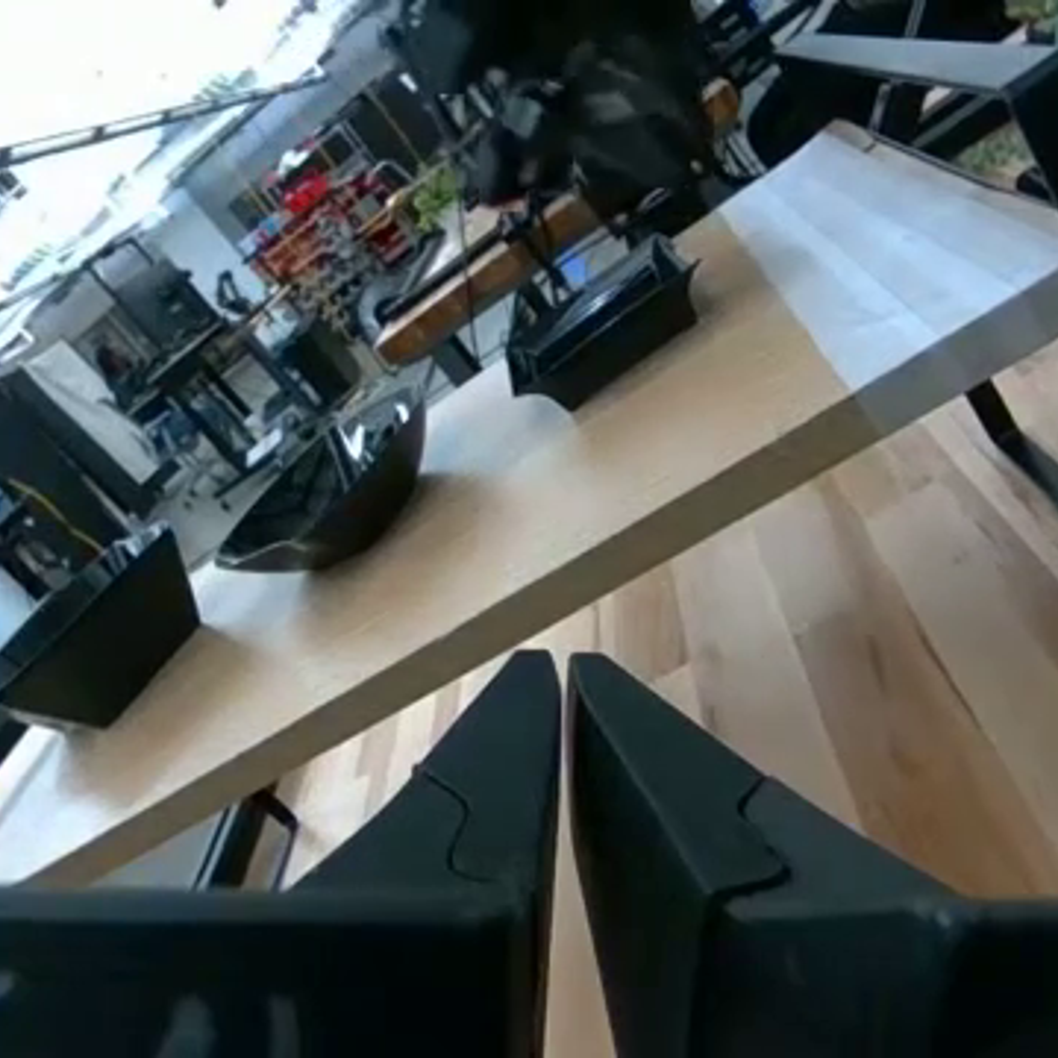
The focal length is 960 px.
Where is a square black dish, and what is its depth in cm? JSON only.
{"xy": [627, 312], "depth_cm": 27.7}
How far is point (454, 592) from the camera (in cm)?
24.4
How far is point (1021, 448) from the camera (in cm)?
39.1
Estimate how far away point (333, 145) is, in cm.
320.4
